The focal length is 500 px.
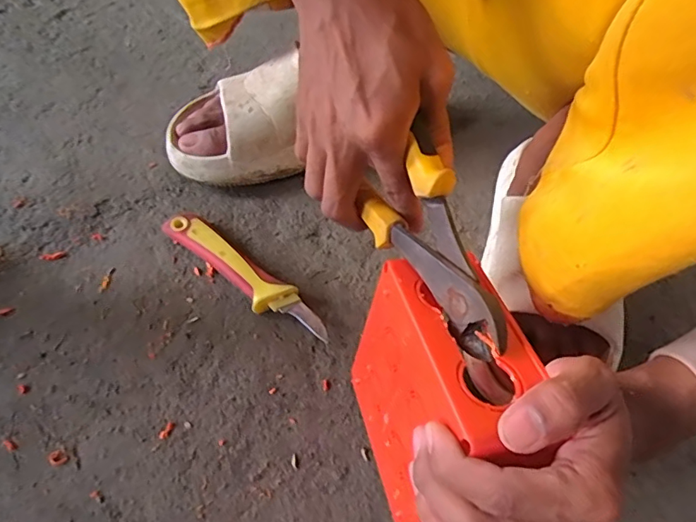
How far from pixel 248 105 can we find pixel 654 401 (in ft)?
1.180

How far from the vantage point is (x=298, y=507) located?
328 mm

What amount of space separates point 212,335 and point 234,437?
82 millimetres

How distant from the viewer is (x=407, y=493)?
277mm

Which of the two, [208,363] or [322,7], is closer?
[322,7]

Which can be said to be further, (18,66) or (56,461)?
(18,66)

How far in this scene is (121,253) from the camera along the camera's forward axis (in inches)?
16.80

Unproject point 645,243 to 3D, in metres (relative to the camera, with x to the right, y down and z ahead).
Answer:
(0.108, -0.006, 0.182)

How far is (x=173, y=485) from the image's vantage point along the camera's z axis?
330 millimetres

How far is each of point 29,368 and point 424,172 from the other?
0.319 metres

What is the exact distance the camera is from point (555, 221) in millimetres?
251

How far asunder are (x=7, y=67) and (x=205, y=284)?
0.384 metres

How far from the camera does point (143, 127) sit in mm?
512

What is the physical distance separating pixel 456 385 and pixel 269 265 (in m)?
0.234

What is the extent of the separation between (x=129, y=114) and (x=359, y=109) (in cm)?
35.8

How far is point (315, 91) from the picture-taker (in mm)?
278

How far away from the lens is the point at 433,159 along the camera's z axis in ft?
0.886

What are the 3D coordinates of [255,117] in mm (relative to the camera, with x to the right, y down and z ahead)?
(-79, -122, 425)

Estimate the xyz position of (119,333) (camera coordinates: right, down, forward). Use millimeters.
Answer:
(-177, 56, 386)

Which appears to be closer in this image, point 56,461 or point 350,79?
point 350,79

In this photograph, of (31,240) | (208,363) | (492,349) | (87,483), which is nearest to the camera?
(492,349)

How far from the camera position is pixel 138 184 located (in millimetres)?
467

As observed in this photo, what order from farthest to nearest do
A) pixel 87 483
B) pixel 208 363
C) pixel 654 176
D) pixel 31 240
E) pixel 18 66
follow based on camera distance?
pixel 18 66
pixel 31 240
pixel 208 363
pixel 87 483
pixel 654 176
